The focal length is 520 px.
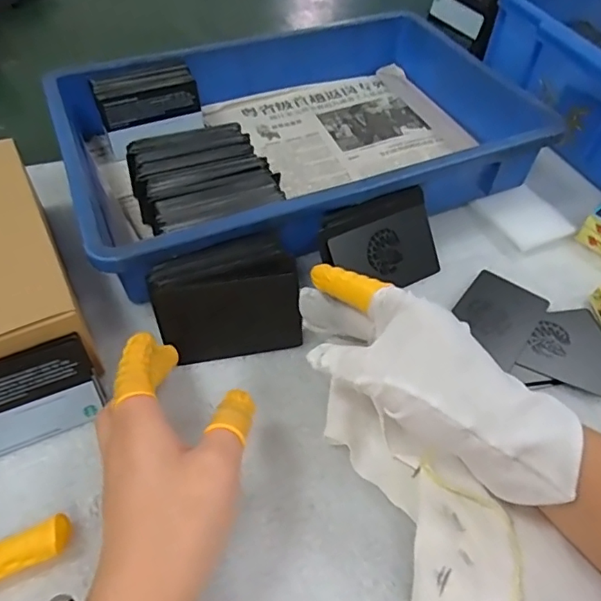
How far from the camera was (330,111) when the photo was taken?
520 millimetres

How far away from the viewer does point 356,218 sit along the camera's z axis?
366mm

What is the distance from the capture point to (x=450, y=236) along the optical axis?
0.43 metres

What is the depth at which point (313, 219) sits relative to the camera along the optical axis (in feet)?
1.23

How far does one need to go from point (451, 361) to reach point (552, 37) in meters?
0.36

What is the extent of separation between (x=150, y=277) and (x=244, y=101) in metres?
0.28

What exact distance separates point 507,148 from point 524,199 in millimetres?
76

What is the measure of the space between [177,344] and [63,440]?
0.276ft

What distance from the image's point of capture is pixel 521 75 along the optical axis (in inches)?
20.26

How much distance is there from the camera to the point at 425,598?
0.25m

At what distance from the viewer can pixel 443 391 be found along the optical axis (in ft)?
0.79

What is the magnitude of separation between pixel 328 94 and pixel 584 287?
12.18 inches

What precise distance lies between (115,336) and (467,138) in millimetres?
356

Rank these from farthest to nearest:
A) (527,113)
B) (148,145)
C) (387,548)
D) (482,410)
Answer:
(527,113) > (148,145) > (387,548) > (482,410)

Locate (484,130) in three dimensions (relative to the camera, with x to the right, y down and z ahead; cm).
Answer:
(17.0, -15.7, 48.4)

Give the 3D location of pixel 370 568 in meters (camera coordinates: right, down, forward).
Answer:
(0.035, 0.137, 0.267)

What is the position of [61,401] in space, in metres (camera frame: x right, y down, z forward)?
(-0.136, 0.057, 0.299)

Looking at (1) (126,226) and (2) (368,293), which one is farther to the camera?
(1) (126,226)

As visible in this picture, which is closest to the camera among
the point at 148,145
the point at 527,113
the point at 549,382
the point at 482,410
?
the point at 482,410

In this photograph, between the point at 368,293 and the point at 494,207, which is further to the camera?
the point at 494,207

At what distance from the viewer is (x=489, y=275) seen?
1.291 feet

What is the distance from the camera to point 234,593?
25.3 cm
